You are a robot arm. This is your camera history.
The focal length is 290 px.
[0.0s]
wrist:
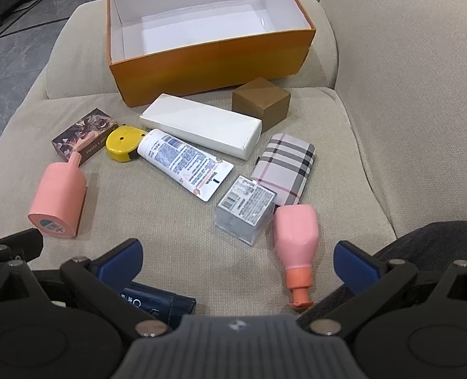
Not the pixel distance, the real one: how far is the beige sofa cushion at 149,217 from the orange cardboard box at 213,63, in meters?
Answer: approximately 0.217 m
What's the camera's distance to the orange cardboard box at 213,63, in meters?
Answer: approximately 0.367 m
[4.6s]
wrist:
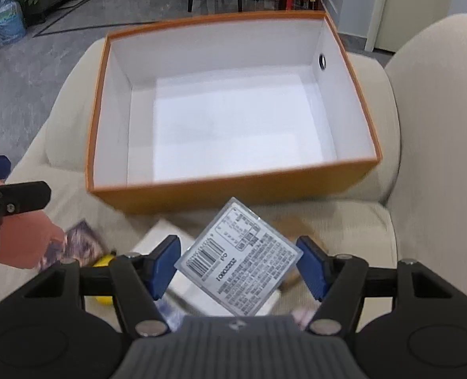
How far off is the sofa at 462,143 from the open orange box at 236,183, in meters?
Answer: approximately 0.255 m
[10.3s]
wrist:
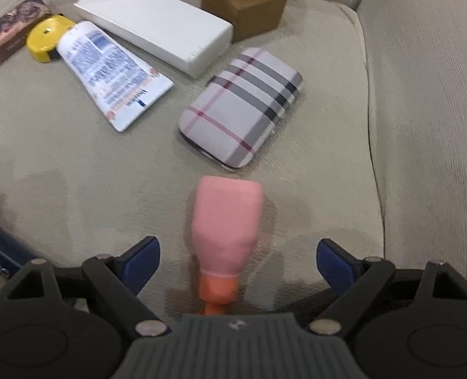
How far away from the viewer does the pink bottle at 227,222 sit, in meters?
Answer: approximately 0.161 m
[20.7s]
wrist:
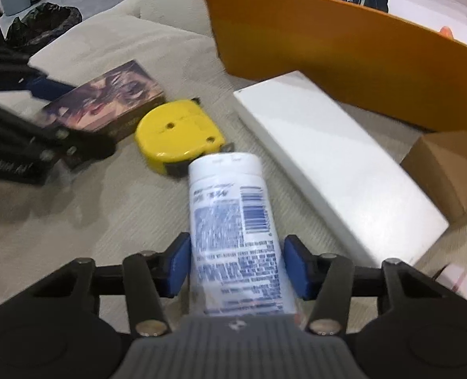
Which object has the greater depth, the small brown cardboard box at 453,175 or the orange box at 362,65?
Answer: the orange box
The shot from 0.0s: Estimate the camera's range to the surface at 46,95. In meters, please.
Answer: approximately 0.480 m
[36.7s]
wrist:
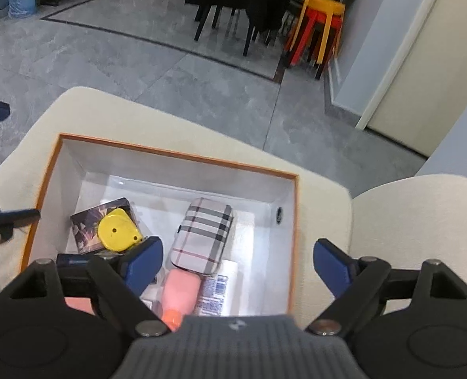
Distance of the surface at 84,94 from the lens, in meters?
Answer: approximately 0.498 m
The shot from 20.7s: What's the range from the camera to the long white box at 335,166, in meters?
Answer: approximately 0.147 m
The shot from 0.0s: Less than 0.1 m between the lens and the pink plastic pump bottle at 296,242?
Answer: no
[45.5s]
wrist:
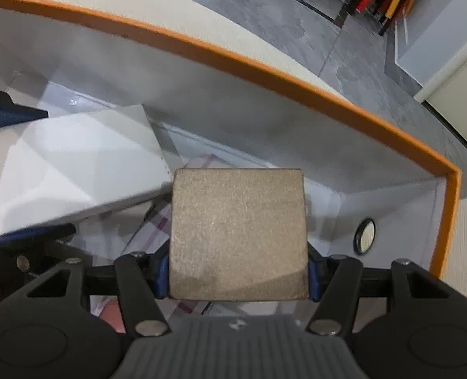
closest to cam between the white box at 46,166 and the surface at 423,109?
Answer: the white box at 46,166
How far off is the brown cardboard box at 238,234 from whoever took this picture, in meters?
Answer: approximately 0.125 m
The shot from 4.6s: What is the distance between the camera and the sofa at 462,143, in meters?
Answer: approximately 0.251 m
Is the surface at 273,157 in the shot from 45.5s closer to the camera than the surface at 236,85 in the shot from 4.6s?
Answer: yes
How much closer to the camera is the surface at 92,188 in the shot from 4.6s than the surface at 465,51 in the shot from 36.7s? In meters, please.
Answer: 0.834 m
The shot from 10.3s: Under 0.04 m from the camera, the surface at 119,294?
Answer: no
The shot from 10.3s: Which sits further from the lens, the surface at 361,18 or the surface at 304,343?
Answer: the surface at 361,18
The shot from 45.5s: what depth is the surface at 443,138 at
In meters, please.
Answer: approximately 1.289 m
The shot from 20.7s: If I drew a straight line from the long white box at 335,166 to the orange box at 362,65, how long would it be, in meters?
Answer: approximately 0.083 m
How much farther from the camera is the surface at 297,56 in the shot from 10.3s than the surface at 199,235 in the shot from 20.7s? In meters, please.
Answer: 0.127 m
